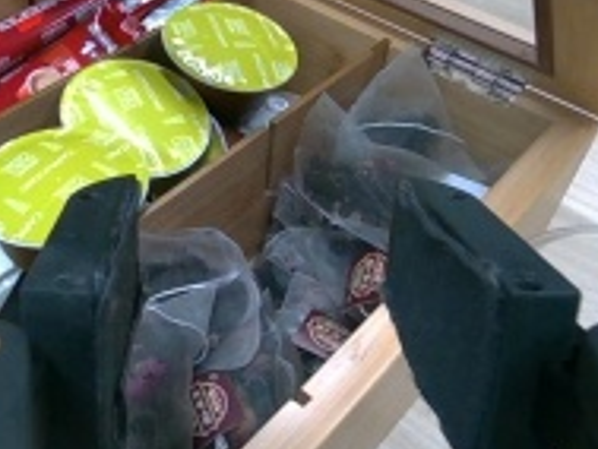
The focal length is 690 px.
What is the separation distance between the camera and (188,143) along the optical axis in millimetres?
236

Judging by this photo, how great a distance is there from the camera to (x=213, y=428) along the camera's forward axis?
0.179m

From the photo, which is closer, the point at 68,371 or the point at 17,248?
the point at 68,371

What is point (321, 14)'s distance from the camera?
27.8cm

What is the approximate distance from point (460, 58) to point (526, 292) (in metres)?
0.195

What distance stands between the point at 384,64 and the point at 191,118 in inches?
3.15

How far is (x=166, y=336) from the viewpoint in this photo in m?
0.170

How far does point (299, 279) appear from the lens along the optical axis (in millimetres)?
229

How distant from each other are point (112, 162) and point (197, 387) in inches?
2.77

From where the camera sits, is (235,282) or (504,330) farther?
(235,282)

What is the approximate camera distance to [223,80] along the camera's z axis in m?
0.245

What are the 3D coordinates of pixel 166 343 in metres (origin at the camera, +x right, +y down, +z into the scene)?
(-0.033, 0.029, 0.170)

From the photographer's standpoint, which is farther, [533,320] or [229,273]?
[229,273]

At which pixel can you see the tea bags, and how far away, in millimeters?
(232, 324), 196 millimeters

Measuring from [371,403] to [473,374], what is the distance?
4.27 inches

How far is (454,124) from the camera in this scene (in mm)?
260

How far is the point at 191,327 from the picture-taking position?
0.576 feet

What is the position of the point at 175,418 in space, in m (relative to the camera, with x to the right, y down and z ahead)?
(-0.031, 0.048, 0.172)
